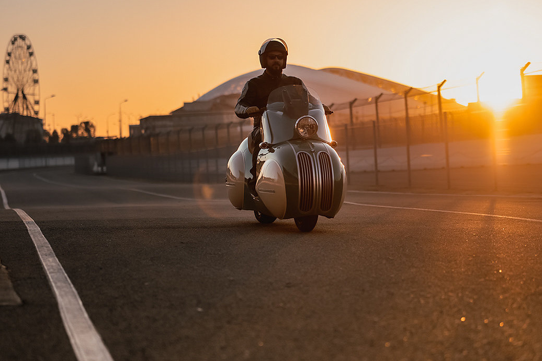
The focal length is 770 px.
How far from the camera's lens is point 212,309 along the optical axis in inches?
149

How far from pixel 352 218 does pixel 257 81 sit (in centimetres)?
234

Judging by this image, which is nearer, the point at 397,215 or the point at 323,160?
the point at 323,160

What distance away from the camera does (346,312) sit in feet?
12.1

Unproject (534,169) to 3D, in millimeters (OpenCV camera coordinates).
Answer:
(6244, -252, 18053)

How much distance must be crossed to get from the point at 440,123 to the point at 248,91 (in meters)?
13.6

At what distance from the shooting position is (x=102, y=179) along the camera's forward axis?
176 ft

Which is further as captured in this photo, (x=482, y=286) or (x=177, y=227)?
(x=177, y=227)

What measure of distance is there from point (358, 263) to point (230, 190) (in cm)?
393

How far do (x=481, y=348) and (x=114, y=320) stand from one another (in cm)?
165

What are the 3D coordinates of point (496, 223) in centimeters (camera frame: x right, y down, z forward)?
(239, 46, 814)

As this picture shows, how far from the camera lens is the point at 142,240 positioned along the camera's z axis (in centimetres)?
674

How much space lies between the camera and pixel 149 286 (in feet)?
14.6

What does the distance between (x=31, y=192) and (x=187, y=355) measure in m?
25.6

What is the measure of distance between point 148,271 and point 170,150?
158 ft

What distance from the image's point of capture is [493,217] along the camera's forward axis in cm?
906

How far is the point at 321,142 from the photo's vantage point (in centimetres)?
755

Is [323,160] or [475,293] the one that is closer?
[475,293]

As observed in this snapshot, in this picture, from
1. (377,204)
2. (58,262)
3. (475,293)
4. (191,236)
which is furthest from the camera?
(377,204)

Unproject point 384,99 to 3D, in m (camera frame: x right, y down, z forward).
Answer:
(3.64, -2.59, 24.57)

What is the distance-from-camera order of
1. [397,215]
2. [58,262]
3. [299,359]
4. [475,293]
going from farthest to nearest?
[397,215] → [58,262] → [475,293] → [299,359]

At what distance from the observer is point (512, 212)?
10083 mm

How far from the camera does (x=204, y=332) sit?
132 inches
